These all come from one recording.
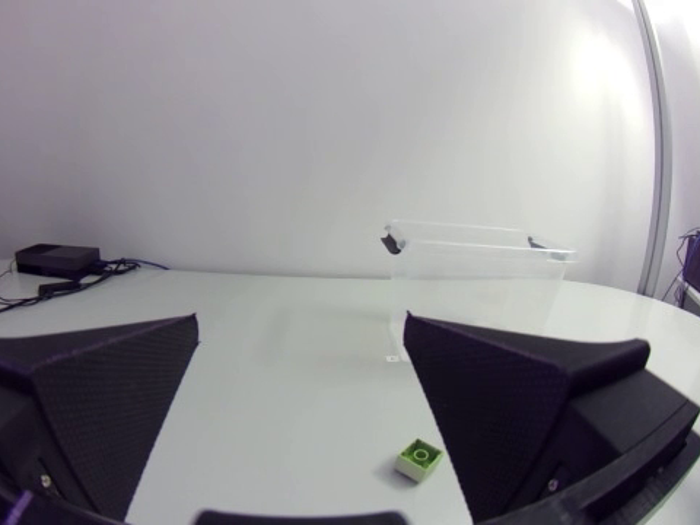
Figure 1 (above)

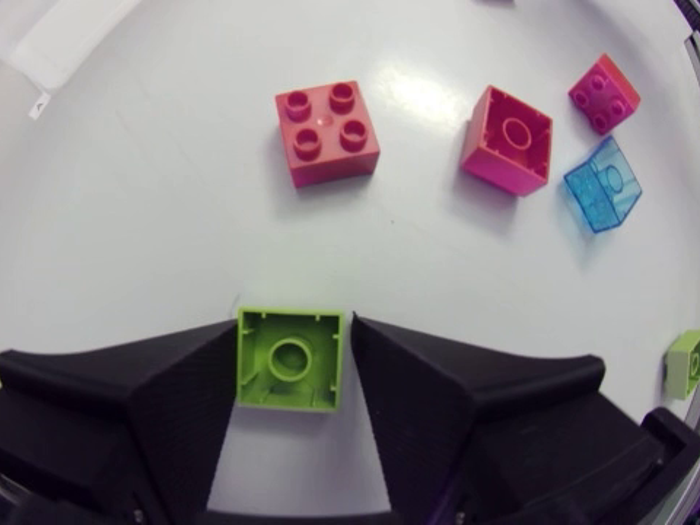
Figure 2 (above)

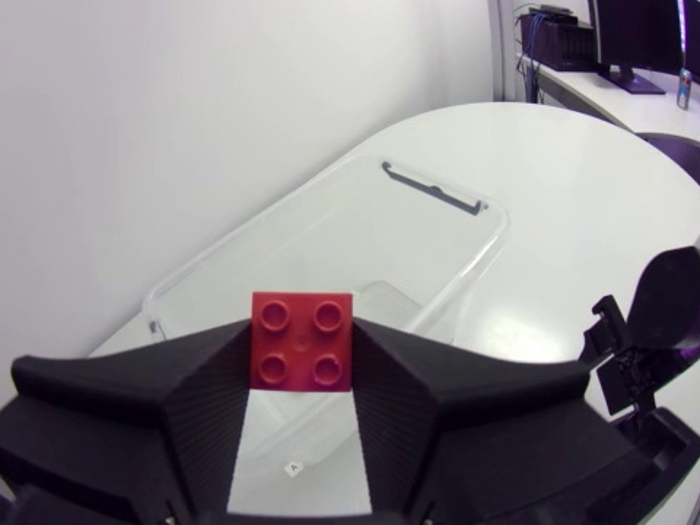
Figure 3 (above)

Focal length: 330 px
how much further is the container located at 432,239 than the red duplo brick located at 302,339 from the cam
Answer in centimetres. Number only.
25.2

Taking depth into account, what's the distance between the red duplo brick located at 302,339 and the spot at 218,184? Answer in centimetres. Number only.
49.5

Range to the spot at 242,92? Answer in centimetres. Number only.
47.6

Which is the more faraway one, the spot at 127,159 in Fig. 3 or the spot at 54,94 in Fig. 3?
spot at 127,159 in Fig. 3

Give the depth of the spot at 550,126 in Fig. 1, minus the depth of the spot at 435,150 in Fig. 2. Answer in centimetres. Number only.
67.5

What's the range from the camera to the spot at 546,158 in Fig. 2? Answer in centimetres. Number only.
10.7

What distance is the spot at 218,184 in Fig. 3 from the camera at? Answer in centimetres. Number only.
51.8

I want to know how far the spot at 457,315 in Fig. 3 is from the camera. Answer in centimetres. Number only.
39.5

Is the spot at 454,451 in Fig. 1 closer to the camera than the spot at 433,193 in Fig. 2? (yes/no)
yes

